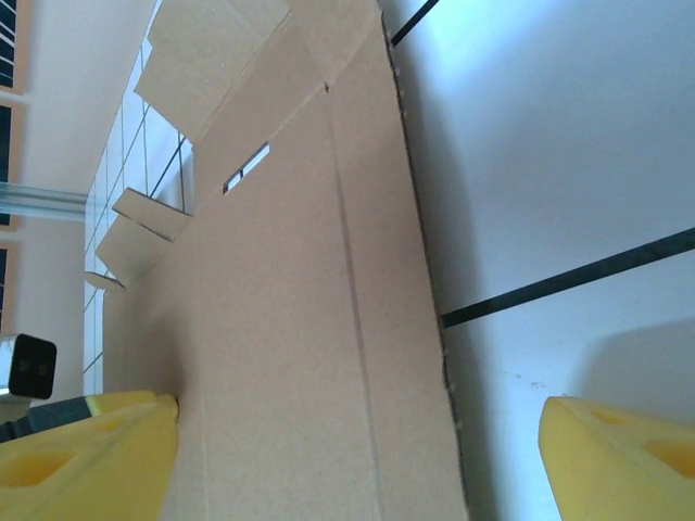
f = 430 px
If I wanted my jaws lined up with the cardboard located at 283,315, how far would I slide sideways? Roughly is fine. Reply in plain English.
My estimate is 3 cm left.
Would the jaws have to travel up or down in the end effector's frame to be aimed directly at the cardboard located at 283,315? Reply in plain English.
You'd move down.
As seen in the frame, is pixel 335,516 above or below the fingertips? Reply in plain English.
In the frame, pixel 335,516 is below the fingertips.
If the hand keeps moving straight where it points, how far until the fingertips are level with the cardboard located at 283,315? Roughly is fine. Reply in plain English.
Around 10 cm to go.
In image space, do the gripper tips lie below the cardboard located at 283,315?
Yes.
